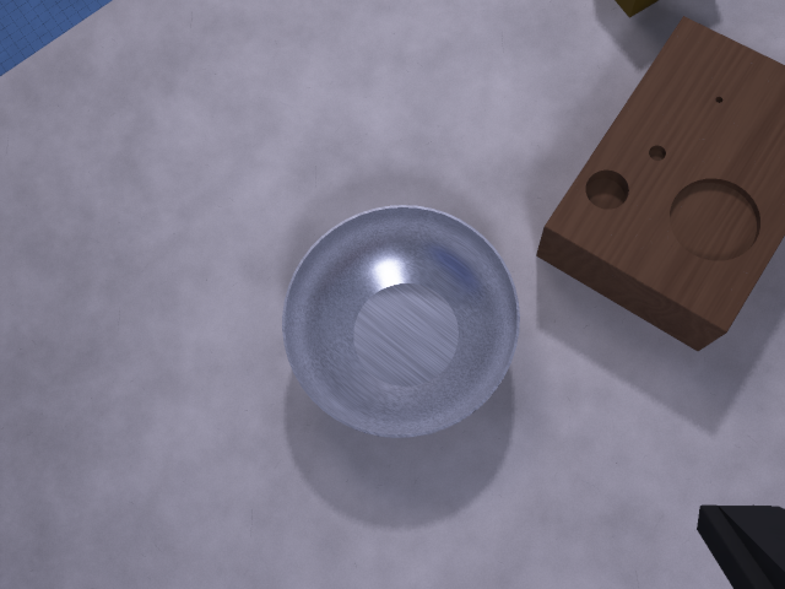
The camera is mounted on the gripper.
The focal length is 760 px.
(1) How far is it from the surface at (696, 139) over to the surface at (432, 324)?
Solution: 0.200 m
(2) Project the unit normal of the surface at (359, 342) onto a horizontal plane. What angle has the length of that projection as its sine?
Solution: 2 deg
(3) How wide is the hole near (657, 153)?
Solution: 0.010 m
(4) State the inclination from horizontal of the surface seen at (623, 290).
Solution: 90 deg
